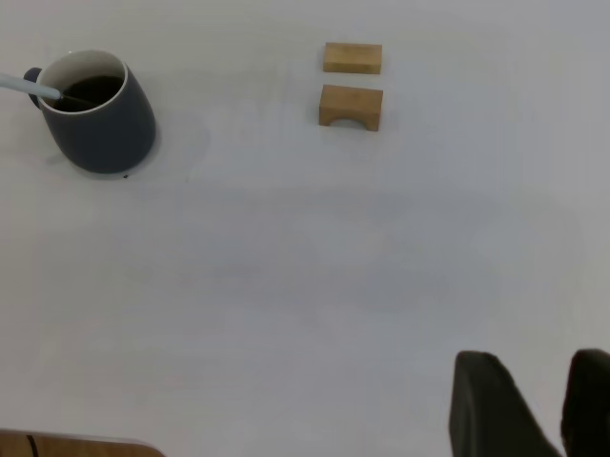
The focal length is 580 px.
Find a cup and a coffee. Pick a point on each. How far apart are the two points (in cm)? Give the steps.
Cup: at (107, 138), depth ≈ 51.2 cm
Coffee: at (96, 89), depth ≈ 53.9 cm
Offset in the image plane ≈ 5.3 cm
Depth offset = 53.9 - 51.2 = 2.7 cm
Total distance = sqrt(offset in the image plane^2 + depth offset^2) = sqrt(5.3^2 + 2.7^2) = 5.9 cm
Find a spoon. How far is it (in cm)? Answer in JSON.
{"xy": [13, 83], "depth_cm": 47.5}
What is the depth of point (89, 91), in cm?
53.9
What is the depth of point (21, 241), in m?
0.517
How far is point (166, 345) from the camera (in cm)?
47.4
